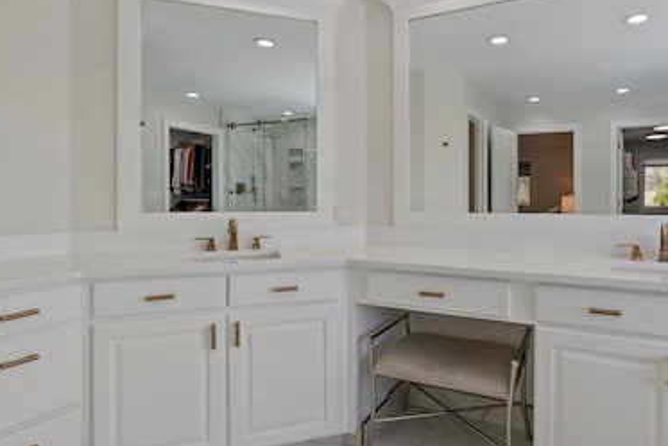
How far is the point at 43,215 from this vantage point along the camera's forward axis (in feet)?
7.30

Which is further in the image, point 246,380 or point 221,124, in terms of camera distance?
point 221,124

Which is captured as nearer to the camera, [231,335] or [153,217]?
[231,335]

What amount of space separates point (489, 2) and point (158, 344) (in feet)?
6.94

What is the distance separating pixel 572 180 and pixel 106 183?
2.17m

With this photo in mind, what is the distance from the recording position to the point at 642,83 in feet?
5.74

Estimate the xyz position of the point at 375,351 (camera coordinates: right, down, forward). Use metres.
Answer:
(0.21, 0.59, 2.14)

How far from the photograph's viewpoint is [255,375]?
1.99m

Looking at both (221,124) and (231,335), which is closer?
(231,335)

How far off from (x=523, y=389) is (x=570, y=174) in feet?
3.39

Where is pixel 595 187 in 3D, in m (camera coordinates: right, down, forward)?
(1.19, -0.16, 1.89)

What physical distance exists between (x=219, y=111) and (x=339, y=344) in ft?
4.34

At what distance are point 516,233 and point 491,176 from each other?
0.31m

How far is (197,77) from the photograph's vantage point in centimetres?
243

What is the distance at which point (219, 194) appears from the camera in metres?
2.47

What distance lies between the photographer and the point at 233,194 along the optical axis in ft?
8.14

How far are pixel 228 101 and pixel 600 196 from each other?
1.89 m

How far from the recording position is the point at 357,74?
2.55 meters

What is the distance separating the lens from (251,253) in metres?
2.38

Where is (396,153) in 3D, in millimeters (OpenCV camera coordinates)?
(362, -386, 2467)

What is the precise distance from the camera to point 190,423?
195 centimetres
